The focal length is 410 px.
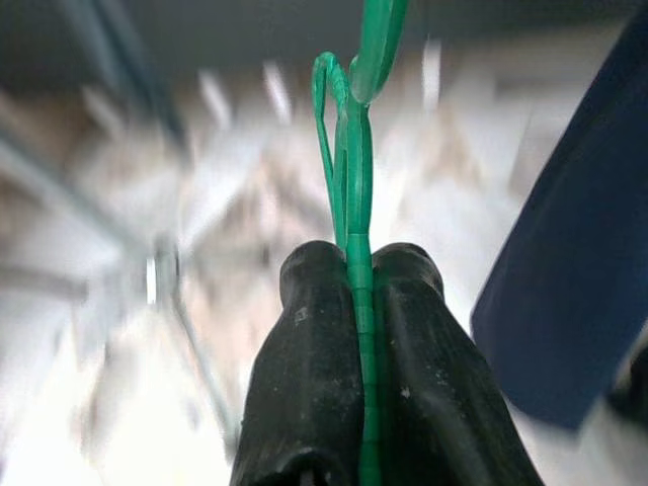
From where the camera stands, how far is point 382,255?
0.303 feet

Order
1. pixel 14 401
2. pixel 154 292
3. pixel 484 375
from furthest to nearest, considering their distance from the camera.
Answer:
pixel 14 401, pixel 154 292, pixel 484 375

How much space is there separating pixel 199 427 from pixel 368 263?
2.672 feet

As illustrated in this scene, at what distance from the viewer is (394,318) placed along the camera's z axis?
0.069m

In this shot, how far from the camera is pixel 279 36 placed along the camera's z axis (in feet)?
2.852

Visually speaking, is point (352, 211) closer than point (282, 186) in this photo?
Yes

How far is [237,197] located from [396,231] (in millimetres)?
428

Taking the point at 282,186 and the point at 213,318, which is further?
the point at 282,186

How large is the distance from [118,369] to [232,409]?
0.294m

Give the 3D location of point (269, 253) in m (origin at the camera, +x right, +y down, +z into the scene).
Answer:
(-0.136, 0.025, 0.950)

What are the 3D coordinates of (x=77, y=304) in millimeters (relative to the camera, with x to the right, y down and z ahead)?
(-621, 151, 1009)

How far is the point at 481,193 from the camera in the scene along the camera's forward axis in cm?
90.1

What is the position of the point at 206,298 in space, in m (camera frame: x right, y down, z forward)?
(-0.277, 0.125, 0.928)

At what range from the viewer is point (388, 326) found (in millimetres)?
69

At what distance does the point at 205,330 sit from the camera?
2.908ft

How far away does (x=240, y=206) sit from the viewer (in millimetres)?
1051

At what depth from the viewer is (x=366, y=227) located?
0.098 metres

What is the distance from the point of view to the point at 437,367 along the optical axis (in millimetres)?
60

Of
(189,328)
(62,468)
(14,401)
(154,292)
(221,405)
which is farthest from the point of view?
(14,401)

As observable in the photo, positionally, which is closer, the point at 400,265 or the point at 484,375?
the point at 484,375

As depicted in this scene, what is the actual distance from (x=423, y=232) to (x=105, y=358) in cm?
75.3

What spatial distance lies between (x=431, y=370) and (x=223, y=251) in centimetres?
96.4

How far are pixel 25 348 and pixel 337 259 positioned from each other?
3.847 feet
